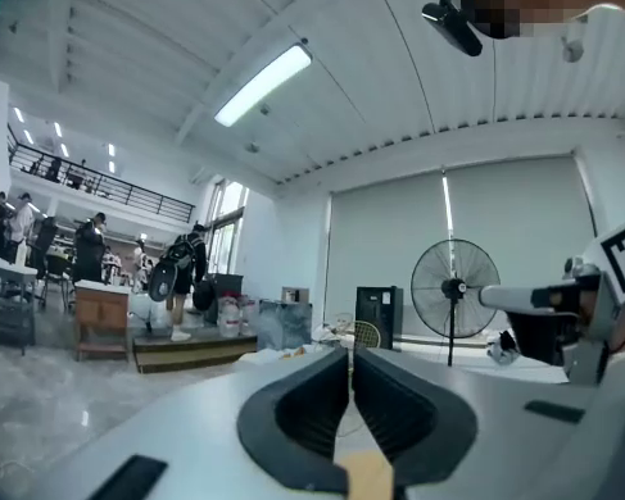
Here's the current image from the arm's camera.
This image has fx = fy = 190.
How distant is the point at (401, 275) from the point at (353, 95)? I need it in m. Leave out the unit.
2.09
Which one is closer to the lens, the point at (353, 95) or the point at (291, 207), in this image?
point at (353, 95)
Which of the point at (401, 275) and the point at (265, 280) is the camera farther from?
point at (265, 280)
